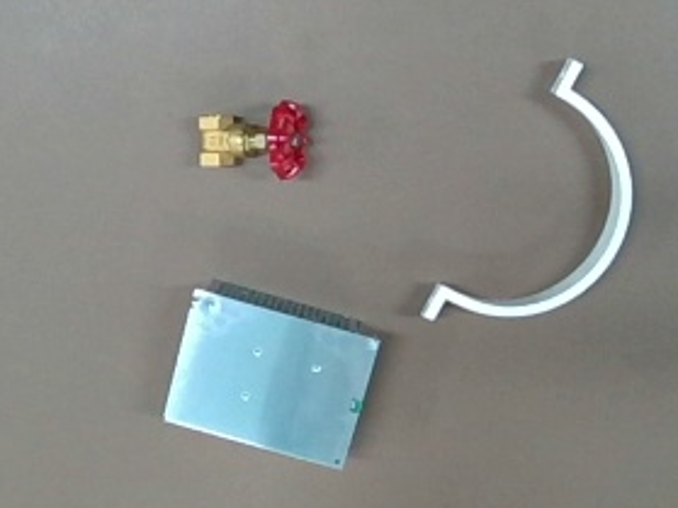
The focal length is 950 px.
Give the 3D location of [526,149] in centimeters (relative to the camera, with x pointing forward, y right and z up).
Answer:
(64.5, 12.7, 7.2)

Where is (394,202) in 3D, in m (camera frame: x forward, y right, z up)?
(0.656, 0.038, 0.036)

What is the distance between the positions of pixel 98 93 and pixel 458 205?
10.30 inches

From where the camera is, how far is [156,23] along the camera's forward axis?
637 mm

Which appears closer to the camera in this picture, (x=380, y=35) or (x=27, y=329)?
(x=380, y=35)

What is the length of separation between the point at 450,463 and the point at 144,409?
227 mm

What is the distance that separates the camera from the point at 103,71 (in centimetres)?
64.5

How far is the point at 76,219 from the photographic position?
666 millimetres

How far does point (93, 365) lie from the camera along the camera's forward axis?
687 millimetres

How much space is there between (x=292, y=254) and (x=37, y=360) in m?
0.206

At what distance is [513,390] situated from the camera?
0.679 meters

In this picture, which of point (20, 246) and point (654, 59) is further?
point (20, 246)

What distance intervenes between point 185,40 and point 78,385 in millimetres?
263

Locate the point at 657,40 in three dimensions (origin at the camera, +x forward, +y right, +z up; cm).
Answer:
(62.7, 21.2, 14.3)

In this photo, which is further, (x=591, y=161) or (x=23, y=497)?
(x=23, y=497)

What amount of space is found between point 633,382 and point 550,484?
9.5cm

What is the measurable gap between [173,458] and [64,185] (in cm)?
21.5

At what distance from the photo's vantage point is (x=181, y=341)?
681 mm

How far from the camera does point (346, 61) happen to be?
63.8cm

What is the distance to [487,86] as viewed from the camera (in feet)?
2.090

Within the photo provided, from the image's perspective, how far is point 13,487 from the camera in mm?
709
